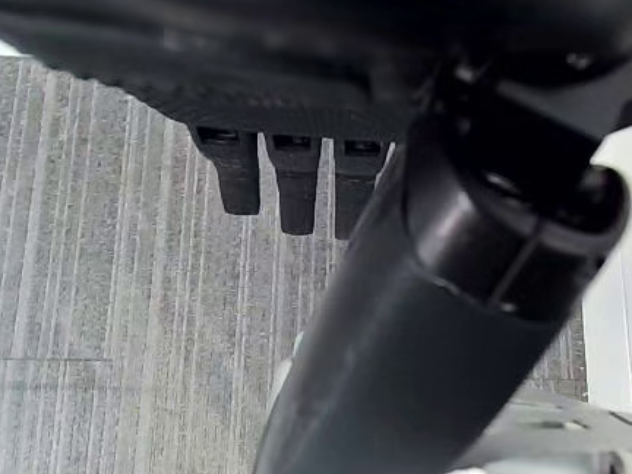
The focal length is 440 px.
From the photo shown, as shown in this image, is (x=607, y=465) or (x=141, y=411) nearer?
(x=607, y=465)

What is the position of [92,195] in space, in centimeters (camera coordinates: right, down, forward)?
(-28.8, -5.4, 62.6)

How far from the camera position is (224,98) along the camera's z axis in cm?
7.3

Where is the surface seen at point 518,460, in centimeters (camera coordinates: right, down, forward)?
(3.4, 3.8, 7.1)

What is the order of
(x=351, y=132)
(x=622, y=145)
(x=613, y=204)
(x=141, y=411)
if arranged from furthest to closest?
(x=141, y=411), (x=622, y=145), (x=351, y=132), (x=613, y=204)

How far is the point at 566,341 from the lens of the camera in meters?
0.569

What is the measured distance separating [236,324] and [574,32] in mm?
573

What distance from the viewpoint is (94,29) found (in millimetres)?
54

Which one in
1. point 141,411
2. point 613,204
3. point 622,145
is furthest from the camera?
point 141,411

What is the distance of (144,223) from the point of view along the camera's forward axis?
0.616 metres

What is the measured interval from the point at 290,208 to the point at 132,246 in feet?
1.658

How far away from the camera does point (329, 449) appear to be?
73mm

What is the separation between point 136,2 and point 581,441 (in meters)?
0.096

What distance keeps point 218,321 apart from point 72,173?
27.5cm

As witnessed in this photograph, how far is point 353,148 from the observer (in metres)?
0.105

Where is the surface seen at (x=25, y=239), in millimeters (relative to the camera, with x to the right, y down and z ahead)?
(-366, 3, 618)

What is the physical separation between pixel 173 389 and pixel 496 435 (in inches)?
22.09

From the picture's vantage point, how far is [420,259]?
0.166 feet

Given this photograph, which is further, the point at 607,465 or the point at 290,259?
the point at 290,259

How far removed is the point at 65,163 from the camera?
0.635 m

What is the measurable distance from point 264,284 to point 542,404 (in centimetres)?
50.0

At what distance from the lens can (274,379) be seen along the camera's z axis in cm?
57.3

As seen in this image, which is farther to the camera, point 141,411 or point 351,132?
point 141,411
